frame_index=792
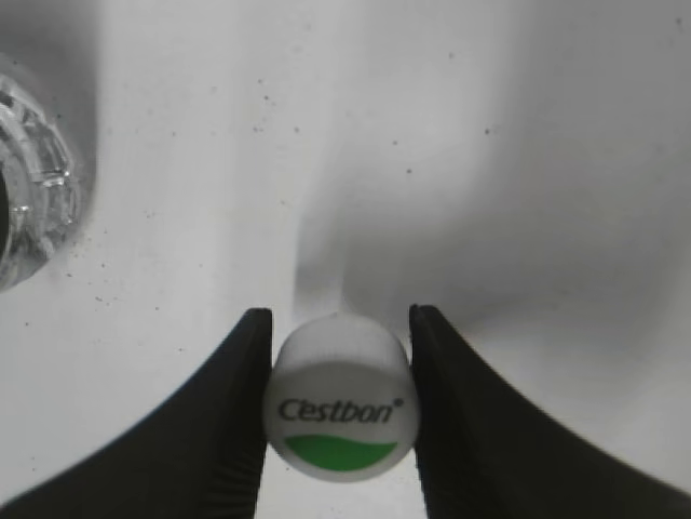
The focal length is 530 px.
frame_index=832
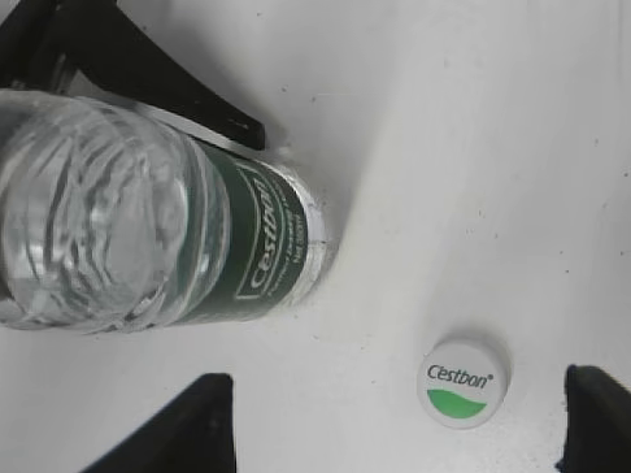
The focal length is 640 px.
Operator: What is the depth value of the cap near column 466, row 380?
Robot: 22.7 centimeters
